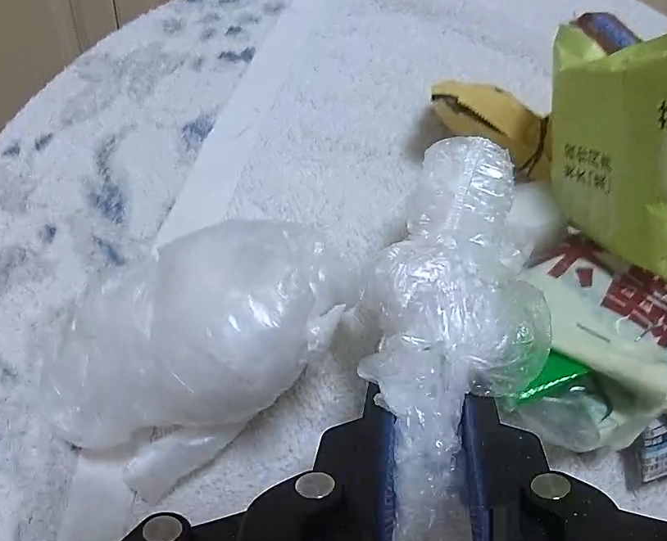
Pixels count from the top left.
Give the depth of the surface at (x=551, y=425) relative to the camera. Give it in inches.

5 in.

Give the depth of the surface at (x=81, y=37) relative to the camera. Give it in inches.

26 in.

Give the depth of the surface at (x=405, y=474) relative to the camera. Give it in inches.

4 in.

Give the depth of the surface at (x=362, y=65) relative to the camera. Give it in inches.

9 in.

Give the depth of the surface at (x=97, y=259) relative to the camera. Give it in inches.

6 in.

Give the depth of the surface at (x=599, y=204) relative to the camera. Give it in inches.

6 in.

